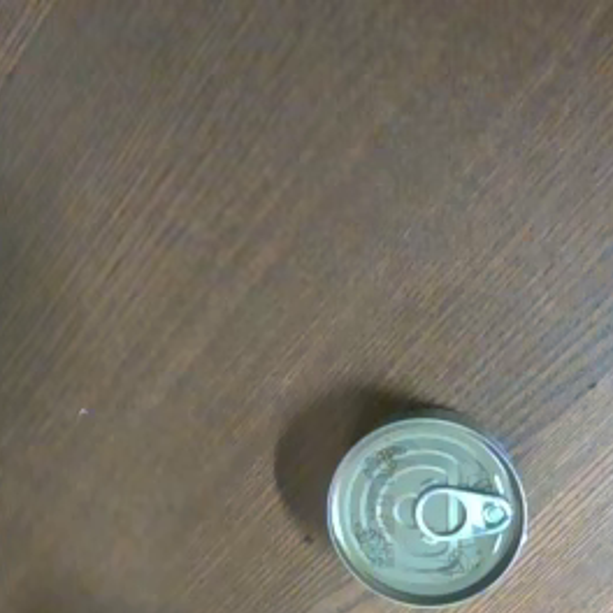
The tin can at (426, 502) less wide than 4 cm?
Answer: no
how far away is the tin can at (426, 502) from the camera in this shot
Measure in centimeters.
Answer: The tin can at (426, 502) sits about 29.1 cm away.
